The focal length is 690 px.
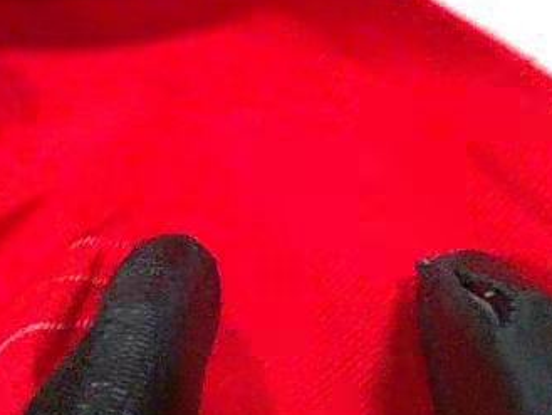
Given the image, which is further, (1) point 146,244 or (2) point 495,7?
(2) point 495,7

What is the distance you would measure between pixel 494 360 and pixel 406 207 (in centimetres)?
4.7

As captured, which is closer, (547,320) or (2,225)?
(547,320)

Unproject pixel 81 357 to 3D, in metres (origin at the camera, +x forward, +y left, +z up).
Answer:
(0.068, 0.020, -0.015)

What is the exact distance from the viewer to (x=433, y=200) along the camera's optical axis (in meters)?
0.115

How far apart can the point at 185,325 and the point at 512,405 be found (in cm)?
3.6

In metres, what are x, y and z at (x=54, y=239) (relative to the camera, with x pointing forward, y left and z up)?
(0.126, 0.042, -0.006)

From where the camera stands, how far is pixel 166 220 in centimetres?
12.7

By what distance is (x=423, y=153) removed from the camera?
0.116m

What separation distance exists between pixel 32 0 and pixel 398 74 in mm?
73

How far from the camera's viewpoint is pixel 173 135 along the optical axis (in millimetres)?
138

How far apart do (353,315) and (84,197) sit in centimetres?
5.8

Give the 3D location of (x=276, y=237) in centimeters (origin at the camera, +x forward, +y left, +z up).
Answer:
(12.0, 0.0, -0.6)

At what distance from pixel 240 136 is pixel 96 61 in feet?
0.112

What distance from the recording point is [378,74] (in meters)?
0.121

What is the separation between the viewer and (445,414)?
0.089m

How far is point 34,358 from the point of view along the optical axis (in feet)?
0.352

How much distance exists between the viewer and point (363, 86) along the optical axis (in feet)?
0.398

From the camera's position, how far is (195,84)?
13.5 cm

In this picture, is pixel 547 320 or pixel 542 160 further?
pixel 542 160
